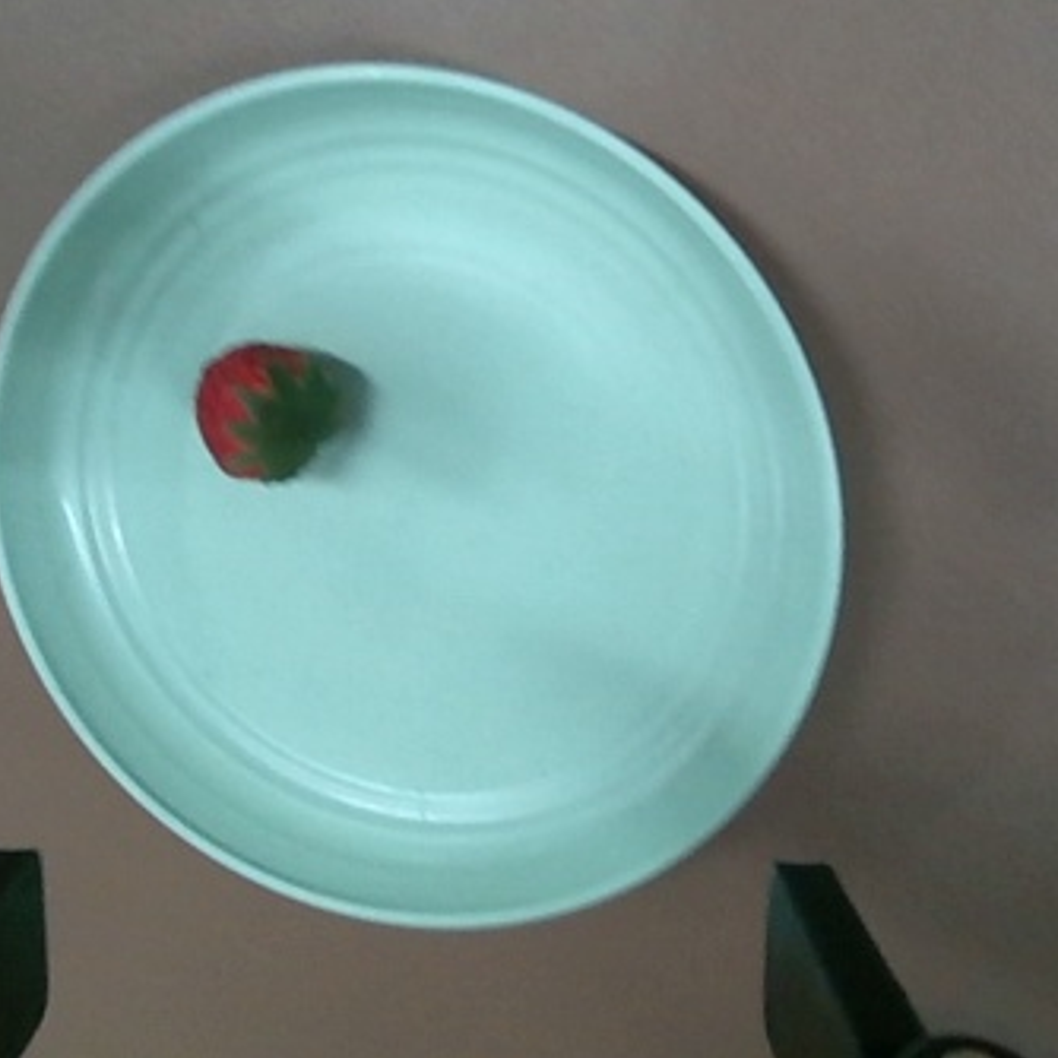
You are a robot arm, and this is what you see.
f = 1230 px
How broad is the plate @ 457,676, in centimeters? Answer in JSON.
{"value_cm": 19.7}

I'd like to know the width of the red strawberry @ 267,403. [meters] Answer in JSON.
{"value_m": 0.032}

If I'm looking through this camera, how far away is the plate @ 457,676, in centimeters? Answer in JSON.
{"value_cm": 30.2}

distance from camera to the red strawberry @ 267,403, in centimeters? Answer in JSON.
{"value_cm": 26.6}

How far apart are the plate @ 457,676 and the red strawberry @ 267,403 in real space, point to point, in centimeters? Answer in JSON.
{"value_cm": 8.4}

